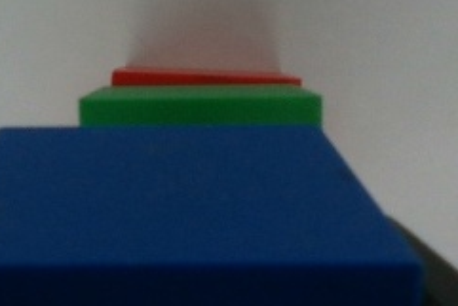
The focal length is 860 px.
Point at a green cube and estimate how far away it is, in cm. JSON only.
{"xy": [120, 105], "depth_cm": 19.8}
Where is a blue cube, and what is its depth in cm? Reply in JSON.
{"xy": [171, 270], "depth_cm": 9.4}
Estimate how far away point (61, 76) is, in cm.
27.0
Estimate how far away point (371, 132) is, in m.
0.266
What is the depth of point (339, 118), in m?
0.266
